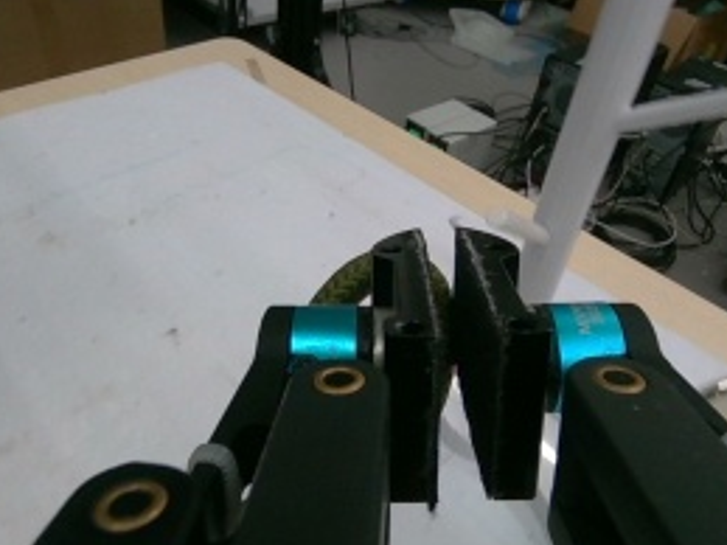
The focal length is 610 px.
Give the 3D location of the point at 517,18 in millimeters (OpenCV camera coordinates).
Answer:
(668, -1098, 2594)

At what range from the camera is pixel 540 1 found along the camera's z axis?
2824 mm

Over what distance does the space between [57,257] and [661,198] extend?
1.612 m

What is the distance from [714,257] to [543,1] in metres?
1.792

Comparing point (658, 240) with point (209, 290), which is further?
point (658, 240)

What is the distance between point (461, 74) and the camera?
2.222 meters

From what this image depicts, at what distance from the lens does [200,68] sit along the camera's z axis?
0.636 meters

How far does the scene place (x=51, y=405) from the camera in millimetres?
324

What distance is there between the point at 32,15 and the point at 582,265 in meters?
1.796

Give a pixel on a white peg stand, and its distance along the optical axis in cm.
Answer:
[607, 105], 20.6 cm

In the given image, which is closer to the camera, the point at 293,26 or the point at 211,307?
the point at 211,307

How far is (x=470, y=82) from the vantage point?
85.64 inches

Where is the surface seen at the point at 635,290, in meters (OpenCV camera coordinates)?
(0.202, 0.014, 0.447)

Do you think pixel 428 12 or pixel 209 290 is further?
pixel 428 12

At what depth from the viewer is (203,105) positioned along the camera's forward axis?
578mm

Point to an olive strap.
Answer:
(349, 285)

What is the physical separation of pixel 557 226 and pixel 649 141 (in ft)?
5.032

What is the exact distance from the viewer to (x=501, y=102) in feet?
6.795

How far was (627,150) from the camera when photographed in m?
1.620
